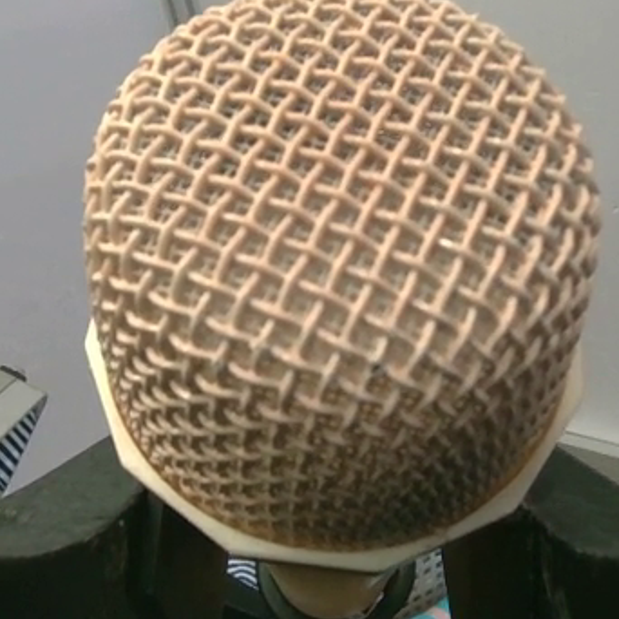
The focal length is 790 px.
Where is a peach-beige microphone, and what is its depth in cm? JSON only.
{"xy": [342, 210], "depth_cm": 7.5}
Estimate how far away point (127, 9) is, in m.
0.843
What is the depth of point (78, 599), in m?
0.057
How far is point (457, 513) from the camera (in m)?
0.083
